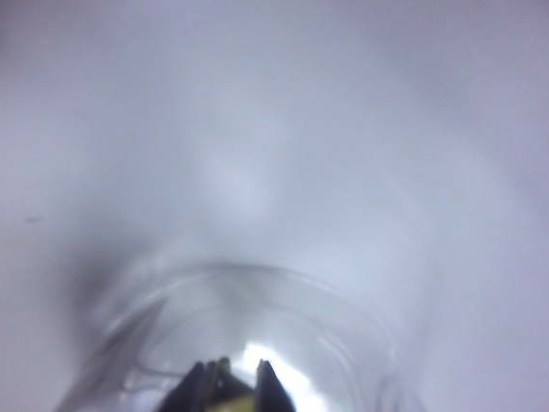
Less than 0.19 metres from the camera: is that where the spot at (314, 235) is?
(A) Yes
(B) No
(A) Yes
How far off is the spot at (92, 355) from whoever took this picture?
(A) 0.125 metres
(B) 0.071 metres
(A) 0.125 metres
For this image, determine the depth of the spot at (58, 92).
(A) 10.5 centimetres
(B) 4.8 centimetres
(A) 10.5 centimetres
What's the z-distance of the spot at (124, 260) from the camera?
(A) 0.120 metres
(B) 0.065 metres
(A) 0.120 metres
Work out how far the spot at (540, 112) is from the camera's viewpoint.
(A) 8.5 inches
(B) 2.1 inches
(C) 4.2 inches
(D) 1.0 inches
(C) 4.2 inches
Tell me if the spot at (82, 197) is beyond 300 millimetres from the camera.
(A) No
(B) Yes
(A) No
